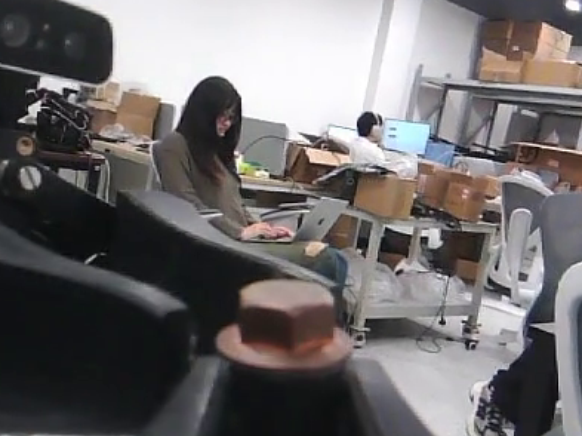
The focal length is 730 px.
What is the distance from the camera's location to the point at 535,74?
6.290 meters

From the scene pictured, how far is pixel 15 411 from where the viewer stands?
13.1 centimetres

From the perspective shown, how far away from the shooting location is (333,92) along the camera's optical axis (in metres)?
6.153

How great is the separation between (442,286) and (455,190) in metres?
0.562

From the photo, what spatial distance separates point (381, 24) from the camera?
249.57 inches

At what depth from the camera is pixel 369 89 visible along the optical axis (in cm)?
634.7

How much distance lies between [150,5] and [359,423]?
531.4cm

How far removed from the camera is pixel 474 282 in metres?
4.472

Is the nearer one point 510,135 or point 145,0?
point 145,0

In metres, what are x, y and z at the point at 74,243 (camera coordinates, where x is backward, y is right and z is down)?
(-0.206, -0.061, 0.007)

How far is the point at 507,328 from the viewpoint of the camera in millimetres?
4762

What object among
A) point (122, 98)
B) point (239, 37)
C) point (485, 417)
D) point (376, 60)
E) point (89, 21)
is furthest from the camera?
point (376, 60)

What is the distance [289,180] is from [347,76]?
8.432 ft

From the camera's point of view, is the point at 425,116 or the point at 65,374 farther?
the point at 425,116

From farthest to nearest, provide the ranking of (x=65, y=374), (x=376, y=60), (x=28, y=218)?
(x=376, y=60) → (x=28, y=218) → (x=65, y=374)

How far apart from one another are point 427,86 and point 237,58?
6.559 ft

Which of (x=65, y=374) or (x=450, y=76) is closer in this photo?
(x=65, y=374)

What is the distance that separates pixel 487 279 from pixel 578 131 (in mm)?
2257

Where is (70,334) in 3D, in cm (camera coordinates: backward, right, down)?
(-12.5, -3.8, 2.0)

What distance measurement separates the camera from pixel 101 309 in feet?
0.398

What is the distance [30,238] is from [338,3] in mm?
6139

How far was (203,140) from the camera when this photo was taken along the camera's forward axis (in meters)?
2.945

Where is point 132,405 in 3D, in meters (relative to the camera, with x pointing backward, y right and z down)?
(-0.119, -0.026, 0.030)
